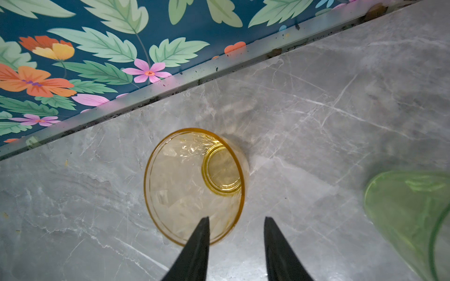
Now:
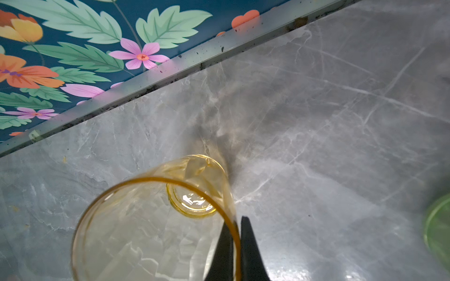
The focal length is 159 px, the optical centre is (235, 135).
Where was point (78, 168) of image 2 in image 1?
[80, 170]
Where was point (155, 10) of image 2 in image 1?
[166, 40]
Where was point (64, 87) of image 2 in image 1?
[75, 96]
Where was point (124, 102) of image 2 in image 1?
[128, 110]
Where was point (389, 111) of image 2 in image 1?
[337, 117]
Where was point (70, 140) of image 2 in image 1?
[74, 145]
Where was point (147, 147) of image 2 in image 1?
[150, 148]
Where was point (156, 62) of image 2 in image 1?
[160, 77]
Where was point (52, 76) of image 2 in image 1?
[68, 86]
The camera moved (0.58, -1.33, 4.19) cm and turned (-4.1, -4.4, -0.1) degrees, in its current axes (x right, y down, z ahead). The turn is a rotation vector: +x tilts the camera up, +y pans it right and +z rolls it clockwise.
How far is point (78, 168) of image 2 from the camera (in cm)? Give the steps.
In image 1: (80, 170)
Lens distortion: small
Corrected for the turn = (80, 170) rotated by (4.1, 4.4, 0.1) degrees = (104, 156)
Parallax in x = 104 - 78 = 26 px
Pixels from centre = 104 - 235 = -131 px
Depth = (focal length * move right - pixels from centre * move ahead) / parallax = (159 * 0.58 - (-131) * 4.19) / 26 = (92.22 - (-548.89)) / 26 = 641.11 / 26 = 24.7 cm
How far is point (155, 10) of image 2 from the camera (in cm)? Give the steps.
In image 1: (166, 40)
Lens distortion: small, but non-square pixels can throw off triangulation
Depth: about 14.4 cm
